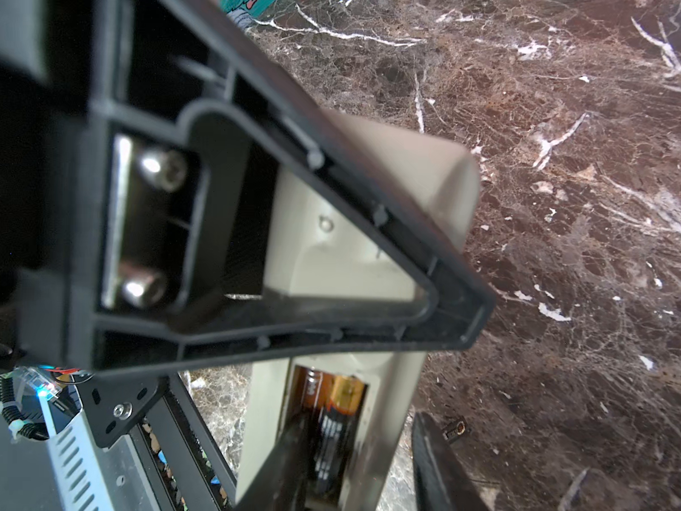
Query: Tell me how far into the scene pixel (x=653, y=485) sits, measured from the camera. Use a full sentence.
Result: From the look of it, pixel (x=653, y=485) is 0.149 m from the camera.
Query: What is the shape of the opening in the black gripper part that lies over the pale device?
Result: Roughly triangular, with rounded corners
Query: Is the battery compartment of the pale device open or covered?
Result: Open
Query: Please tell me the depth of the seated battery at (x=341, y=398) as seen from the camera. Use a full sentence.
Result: The seated battery at (x=341, y=398) is at a depth of 0.080 m.
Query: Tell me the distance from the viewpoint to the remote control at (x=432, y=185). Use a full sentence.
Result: The remote control at (x=432, y=185) lies at roughly 0.061 m from the camera.
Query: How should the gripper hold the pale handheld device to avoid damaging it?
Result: Grip it gently by its sides, without squeezing too hard or pressing into the open compartment.
